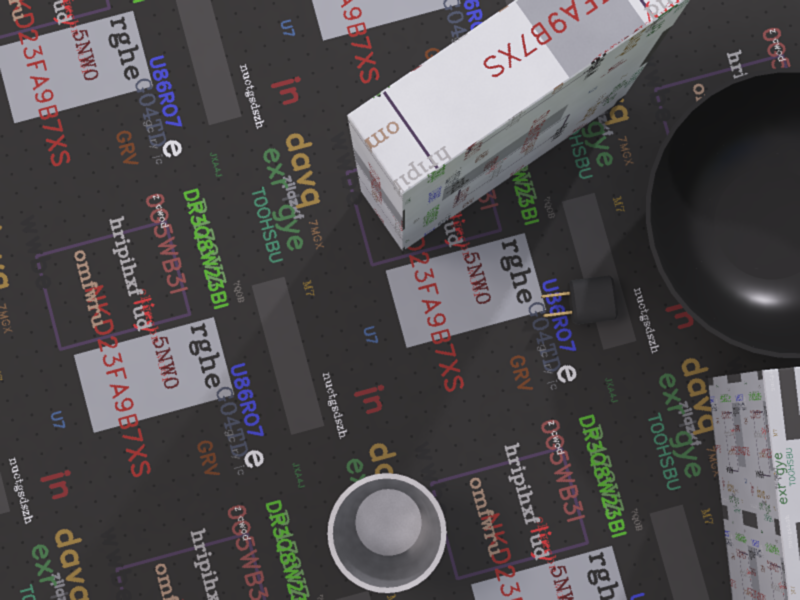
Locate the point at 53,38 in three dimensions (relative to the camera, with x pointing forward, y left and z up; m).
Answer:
(1.109, 0.235, 0.177)

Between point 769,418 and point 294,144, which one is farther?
point 294,144

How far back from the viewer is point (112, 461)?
3.568 feet

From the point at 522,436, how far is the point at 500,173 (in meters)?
0.179

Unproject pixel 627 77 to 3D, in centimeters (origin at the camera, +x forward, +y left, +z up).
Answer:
(99.5, -13.8, 13.5)

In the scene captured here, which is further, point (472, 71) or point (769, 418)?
point (769, 418)

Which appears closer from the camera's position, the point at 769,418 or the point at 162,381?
the point at 769,418

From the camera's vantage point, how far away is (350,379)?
1.091 metres

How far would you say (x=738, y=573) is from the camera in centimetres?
105.1

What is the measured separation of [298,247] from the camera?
43.23 inches

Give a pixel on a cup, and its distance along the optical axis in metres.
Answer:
(386,533), 1.080 metres

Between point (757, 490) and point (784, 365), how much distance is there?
0.484ft

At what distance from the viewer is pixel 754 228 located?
109.4cm

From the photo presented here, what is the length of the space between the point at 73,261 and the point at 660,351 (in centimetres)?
39.7

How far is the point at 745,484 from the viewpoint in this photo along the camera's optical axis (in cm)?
100.2

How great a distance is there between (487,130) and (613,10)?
0.089 metres

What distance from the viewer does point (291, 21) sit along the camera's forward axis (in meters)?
1.109

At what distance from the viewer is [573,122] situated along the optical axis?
1.037 metres
